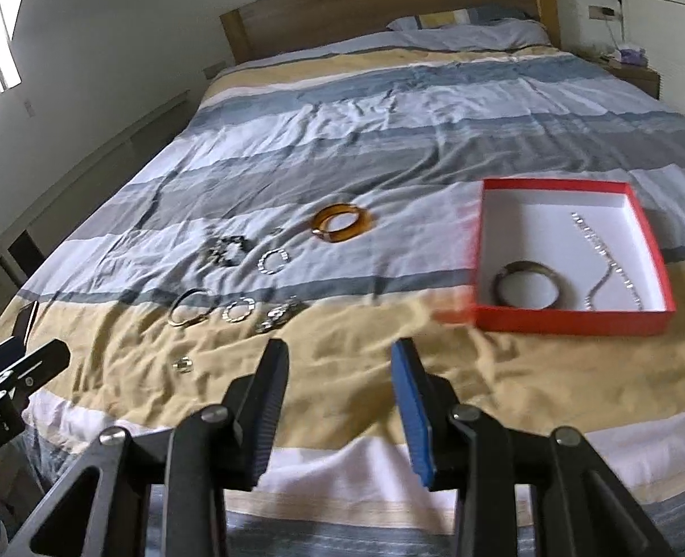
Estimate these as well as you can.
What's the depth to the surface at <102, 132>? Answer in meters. Around 1.35 meters.
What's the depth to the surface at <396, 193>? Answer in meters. Around 0.50 meters.
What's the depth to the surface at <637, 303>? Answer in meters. Around 0.26 meters.
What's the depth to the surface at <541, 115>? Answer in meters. Around 0.59 meters.
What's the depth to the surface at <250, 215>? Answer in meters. Around 0.56 meters.
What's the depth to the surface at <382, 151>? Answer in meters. Around 0.62 meters.
